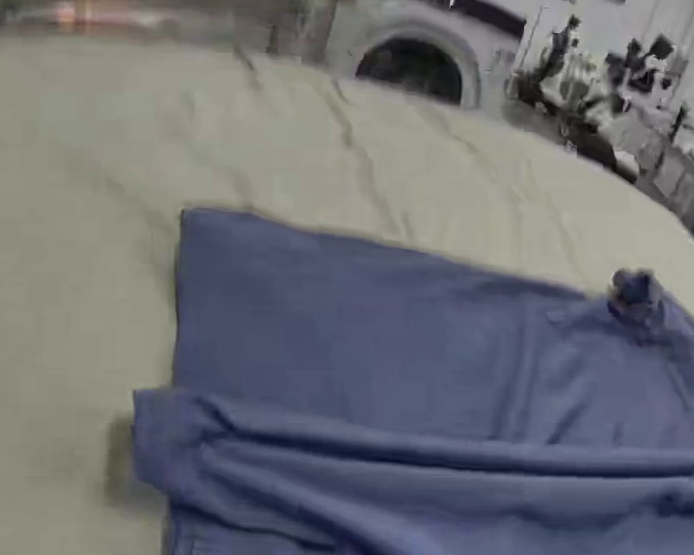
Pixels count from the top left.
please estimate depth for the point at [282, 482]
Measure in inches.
Approx. 6.6 inches
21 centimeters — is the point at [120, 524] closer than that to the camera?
Yes
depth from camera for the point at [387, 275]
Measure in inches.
Approx. 12.8 inches
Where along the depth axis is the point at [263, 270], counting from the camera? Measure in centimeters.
Approx. 28.1 centimeters
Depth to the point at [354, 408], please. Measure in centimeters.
Approx. 22.7 centimeters
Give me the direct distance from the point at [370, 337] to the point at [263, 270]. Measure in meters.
Approx. 0.074 meters
